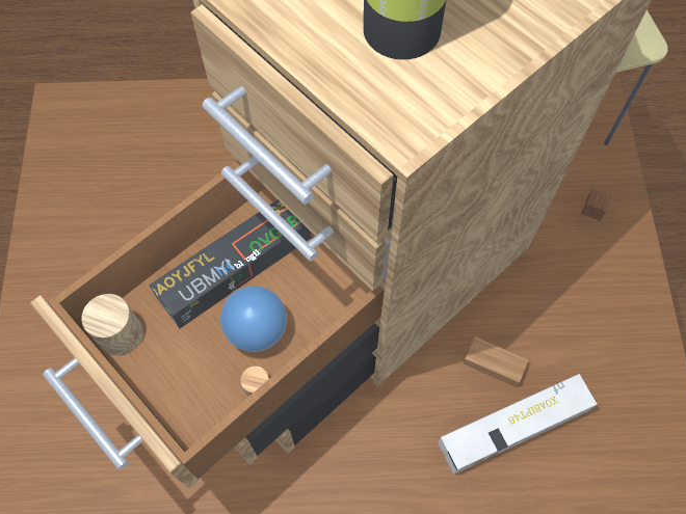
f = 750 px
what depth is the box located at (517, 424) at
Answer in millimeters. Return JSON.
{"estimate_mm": 938}
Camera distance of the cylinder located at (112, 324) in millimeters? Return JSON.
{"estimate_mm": 743}
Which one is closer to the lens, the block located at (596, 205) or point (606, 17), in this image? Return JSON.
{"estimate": "point (606, 17)"}
